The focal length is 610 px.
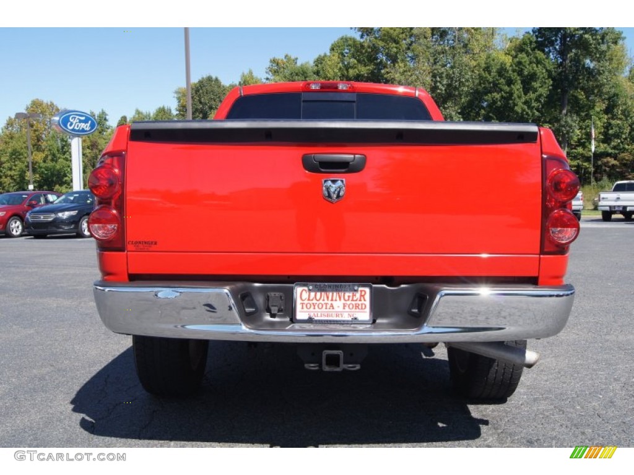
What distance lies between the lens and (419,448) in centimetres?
313

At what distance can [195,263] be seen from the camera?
2934 millimetres

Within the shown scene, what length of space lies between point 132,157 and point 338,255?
3.59 feet

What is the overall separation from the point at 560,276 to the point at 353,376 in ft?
6.26

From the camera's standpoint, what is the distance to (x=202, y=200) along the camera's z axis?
9.49 ft

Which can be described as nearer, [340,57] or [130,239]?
[130,239]

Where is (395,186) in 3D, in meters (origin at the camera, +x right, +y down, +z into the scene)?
(0.37, -0.24, 2.90)

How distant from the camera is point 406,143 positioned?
2936 mm

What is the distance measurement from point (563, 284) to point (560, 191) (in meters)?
0.46

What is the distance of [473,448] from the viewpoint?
3.12m

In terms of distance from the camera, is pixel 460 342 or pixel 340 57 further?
pixel 340 57

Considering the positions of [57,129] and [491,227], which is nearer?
[491,227]

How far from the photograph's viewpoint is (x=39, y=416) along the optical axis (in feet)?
11.8

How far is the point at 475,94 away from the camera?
142 ft

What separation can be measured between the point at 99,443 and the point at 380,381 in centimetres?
191

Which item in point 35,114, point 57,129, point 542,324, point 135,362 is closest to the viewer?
point 542,324

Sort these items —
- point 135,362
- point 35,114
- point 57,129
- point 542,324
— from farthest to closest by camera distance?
point 35,114, point 57,129, point 135,362, point 542,324

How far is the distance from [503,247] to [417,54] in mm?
41624

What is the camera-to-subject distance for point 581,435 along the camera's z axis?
3.26 meters

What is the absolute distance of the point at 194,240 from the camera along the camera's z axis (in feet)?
9.56

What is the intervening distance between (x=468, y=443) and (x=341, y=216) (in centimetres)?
138

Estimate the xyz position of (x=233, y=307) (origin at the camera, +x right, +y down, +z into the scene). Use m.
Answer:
(-0.39, 0.33, 2.85)

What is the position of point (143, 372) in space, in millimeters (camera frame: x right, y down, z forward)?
(-1027, 797, 3629)
